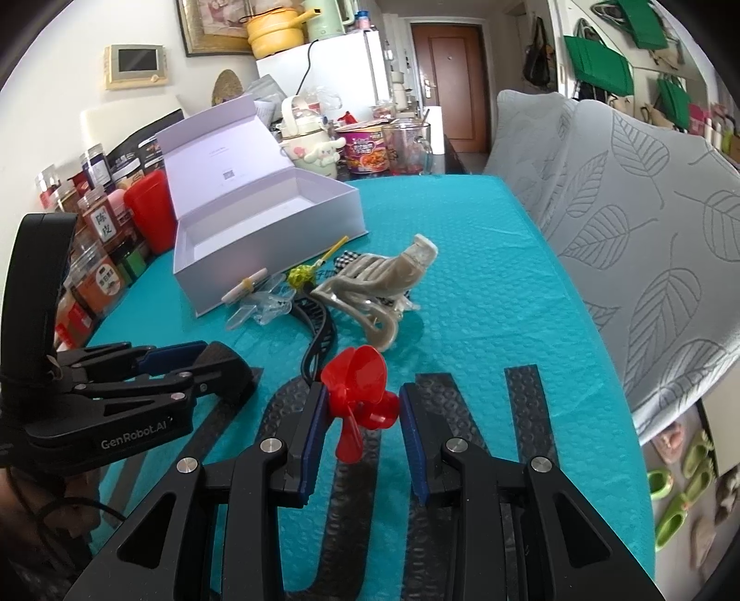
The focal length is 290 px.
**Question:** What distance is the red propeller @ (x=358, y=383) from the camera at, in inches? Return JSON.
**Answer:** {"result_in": 4.1}

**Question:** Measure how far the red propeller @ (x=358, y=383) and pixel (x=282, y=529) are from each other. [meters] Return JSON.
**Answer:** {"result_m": 0.103}

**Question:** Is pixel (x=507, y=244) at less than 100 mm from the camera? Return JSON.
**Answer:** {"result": false}

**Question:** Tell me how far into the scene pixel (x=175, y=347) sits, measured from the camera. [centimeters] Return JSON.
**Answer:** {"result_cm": 16.8}

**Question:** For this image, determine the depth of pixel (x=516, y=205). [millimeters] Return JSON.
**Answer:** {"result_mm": 310}

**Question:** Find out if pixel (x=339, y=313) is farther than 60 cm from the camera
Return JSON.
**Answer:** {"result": false}

